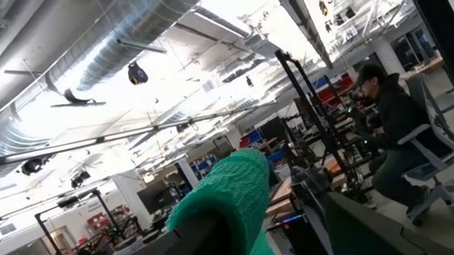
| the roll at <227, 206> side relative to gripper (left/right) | Left. |
